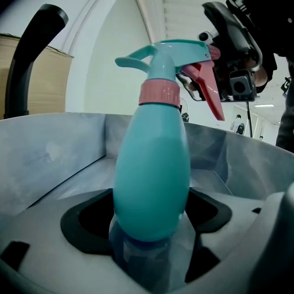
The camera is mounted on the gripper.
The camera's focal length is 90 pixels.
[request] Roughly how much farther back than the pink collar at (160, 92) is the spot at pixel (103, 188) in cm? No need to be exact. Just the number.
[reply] 8
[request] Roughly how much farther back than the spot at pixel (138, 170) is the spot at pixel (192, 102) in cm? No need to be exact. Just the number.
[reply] 275
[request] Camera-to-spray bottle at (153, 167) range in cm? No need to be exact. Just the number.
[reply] 7
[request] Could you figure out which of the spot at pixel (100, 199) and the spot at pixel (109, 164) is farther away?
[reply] spot at pixel (109, 164)
